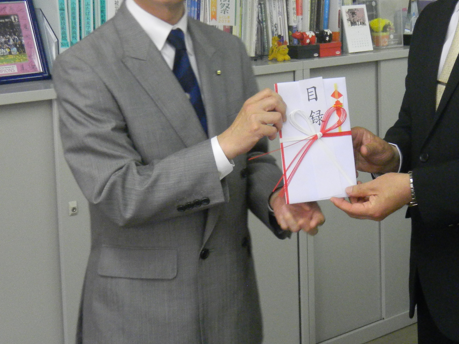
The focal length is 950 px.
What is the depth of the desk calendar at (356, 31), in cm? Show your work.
Opposite edges: (354, 4), (358, 52)
Actual size ≈ 18.0 cm
Size in pixels = √((358 - 354)² + (52 - 4)²) = 48 px
Depth = focal length × actual size / size in pixels = 950 × 18.0 / 48 = 356.2 cm
